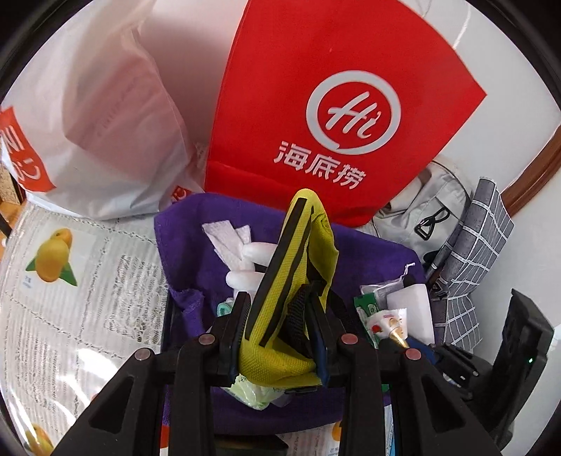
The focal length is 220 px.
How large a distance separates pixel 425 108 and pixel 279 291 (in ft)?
0.652

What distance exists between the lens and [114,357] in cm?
13.1

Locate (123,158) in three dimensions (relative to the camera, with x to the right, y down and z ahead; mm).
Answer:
(-119, -66, 126)

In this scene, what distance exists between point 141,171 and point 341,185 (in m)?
0.204

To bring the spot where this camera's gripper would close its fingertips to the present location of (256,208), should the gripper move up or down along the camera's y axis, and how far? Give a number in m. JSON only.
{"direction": "up", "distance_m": 0.071}

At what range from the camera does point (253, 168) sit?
213 mm

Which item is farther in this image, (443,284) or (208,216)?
(443,284)

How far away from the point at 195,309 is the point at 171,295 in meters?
0.024

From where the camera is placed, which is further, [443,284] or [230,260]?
[443,284]

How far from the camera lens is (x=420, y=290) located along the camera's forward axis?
212mm

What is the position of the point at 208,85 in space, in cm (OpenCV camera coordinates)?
(-8.6, -19.9, 20.8)

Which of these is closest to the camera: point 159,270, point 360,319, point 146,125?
point 146,125

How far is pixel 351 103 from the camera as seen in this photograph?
0.142 metres

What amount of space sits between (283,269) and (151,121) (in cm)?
15.7

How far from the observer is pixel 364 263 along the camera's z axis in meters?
0.278

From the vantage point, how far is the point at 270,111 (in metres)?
0.157

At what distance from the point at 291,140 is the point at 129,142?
0.140 meters

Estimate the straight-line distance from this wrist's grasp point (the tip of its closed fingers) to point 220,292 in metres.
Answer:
0.081

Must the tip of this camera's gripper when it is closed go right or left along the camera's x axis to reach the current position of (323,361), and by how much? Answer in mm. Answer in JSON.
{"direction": "right", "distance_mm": 18}

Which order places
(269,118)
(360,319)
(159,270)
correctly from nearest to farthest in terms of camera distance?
1. (269,118)
2. (159,270)
3. (360,319)

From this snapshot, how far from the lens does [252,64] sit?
4.72 inches

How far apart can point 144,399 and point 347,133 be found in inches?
8.61

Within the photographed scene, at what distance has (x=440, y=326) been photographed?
242 millimetres

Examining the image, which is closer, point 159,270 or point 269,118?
point 269,118

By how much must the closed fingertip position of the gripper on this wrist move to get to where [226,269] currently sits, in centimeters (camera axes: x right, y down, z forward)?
(-4.8, -1.0, 7.4)

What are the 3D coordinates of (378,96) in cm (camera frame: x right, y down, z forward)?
(8.4, -12.1, 13.3)

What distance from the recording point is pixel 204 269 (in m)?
0.189
